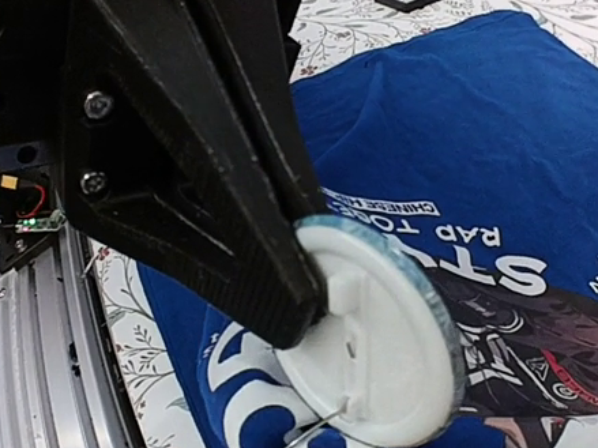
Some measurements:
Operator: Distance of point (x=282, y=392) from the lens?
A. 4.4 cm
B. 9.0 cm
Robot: B
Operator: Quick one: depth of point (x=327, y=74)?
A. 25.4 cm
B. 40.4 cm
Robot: B
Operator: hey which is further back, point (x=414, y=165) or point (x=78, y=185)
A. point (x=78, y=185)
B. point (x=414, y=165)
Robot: B
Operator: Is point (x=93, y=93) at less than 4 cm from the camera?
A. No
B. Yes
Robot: A
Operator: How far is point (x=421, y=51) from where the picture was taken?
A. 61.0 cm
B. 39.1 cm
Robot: B
